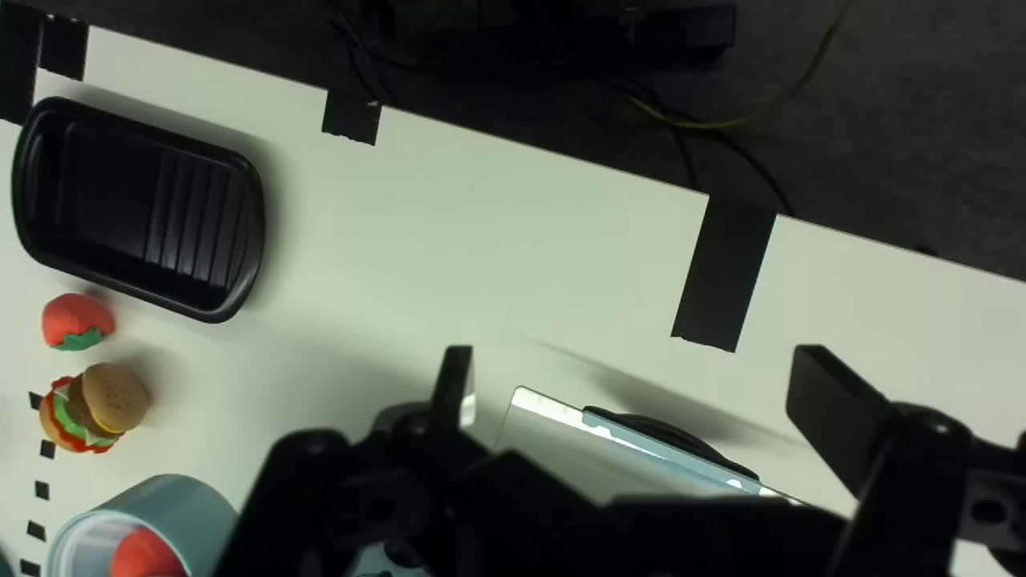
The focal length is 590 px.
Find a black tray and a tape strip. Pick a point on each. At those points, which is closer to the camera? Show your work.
Black tray: at (140, 199), depth: about 54.0 cm
Tape strip: at (735, 231), depth: about 44.2 cm
Compare the depths: 44.2 < 54.0
Closer: tape strip
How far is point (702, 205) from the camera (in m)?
0.44
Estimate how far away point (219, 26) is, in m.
1.35
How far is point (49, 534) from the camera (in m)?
0.65
